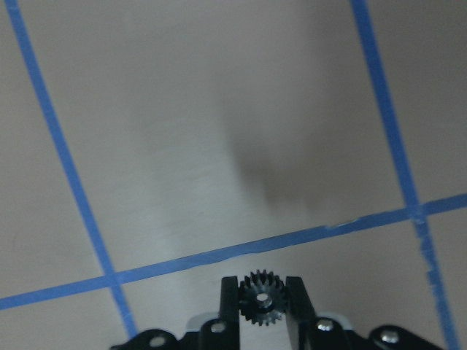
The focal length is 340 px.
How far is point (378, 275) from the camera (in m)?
0.246
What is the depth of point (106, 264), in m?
0.265
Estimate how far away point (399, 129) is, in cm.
23.0
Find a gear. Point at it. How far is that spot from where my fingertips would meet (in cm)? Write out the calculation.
Where the fingertips would meet: pixel (261, 297), depth: about 16.0 cm
Gear: pixel (263, 295), depth: about 14.7 cm
Forward = object depth - fingertip depth = 14.7 - 16.0 = -1.3 cm
Right of the fingertips: about 0.0 cm
Down from the fingertips: about -0.6 cm
Total distance = sqrt(forward^2 + right^2 + down^2) = sqrt((-1.3)^2 + 0.0^2 + (-0.6)^2) = 1.4 cm
